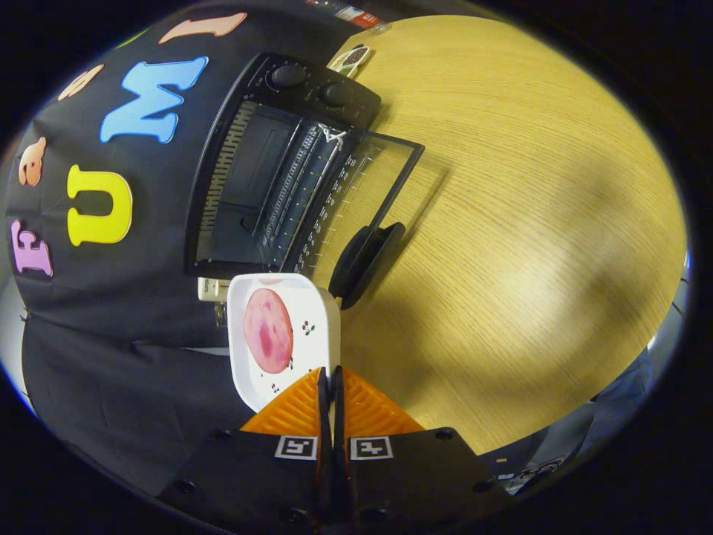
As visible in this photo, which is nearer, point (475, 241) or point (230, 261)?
point (475, 241)

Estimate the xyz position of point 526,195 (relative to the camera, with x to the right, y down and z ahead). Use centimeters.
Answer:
(12.9, -6.2, 14.2)

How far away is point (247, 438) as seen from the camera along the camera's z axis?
0.055 m

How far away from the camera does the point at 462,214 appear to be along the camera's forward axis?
186mm

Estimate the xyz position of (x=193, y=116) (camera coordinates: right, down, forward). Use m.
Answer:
(-0.455, -0.519, 0.448)

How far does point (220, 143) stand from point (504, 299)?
312mm

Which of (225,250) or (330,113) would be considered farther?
(225,250)

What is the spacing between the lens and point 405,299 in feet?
0.749

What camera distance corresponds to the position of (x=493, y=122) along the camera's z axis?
0.153 m

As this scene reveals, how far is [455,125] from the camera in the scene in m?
0.185

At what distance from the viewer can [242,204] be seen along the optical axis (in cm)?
46.2

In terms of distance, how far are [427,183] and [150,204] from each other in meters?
0.805

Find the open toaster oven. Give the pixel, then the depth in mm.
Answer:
(271, 186), 449 mm

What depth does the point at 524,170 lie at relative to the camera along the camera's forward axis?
0.460 feet

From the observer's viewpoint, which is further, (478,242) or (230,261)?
(230,261)

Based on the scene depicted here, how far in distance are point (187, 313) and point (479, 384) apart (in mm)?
1087

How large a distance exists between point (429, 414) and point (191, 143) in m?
0.871

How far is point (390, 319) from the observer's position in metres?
0.241
